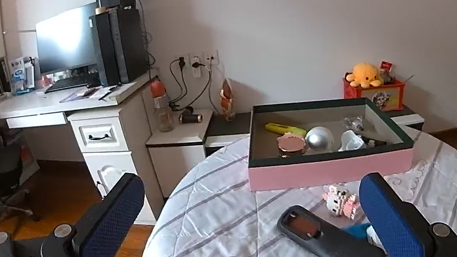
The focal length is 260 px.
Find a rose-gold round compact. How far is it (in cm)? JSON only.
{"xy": [292, 144], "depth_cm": 41.8}
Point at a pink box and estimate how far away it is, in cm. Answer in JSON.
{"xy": [271, 171], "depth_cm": 38.5}
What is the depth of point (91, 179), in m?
1.601
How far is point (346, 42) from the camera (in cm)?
142.5
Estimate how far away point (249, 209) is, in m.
0.352
